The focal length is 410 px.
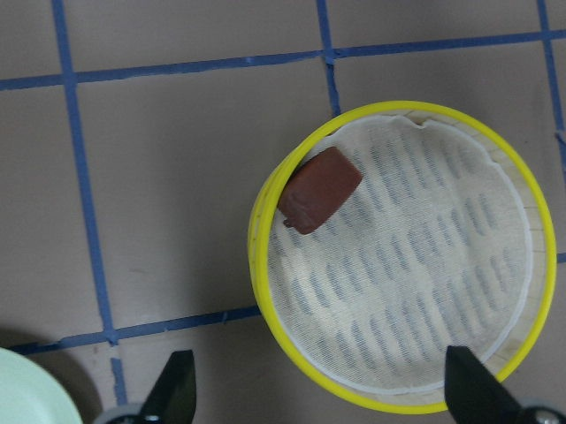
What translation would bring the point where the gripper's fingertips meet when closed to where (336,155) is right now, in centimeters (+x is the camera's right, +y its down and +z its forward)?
(2.3, -9.8, 12.1)

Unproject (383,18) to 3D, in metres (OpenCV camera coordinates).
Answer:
(0.099, -0.198, 0.414)

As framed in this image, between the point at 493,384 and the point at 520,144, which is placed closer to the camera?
the point at 493,384

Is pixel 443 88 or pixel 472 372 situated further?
pixel 443 88

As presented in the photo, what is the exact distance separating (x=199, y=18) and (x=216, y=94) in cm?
7.5

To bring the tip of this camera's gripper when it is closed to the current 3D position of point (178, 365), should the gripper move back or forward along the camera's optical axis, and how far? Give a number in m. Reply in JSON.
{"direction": "back", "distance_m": 0.025}

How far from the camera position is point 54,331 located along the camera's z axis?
1.220 ft

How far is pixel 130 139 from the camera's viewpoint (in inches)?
15.03

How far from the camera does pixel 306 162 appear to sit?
0.946 ft

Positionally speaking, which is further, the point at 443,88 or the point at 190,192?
the point at 443,88

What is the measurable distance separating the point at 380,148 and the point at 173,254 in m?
0.211

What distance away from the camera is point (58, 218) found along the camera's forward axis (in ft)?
1.225

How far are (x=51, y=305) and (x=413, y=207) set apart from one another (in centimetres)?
32.9

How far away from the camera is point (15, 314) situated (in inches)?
14.48

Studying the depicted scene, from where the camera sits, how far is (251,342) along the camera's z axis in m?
0.393

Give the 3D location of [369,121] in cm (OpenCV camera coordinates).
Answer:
(6.2, -6.8, 30.4)

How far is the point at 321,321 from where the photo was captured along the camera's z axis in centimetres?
31.3

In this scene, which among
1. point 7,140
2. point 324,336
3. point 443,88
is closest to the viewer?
point 324,336

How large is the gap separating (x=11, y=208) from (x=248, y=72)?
0.820 feet

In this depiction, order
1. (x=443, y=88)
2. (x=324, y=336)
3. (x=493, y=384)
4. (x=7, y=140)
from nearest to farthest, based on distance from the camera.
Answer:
(x=493, y=384)
(x=324, y=336)
(x=7, y=140)
(x=443, y=88)

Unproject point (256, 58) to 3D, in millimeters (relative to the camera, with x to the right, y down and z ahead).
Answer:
(-28, -150, 397)

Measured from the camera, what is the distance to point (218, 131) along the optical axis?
0.392m

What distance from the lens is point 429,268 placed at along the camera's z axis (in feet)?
1.067

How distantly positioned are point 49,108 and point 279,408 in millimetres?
353

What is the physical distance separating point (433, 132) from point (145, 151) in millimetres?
254

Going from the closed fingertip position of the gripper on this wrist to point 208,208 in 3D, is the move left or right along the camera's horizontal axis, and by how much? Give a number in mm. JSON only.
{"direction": "left", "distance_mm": 86}

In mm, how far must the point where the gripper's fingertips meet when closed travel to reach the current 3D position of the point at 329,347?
159
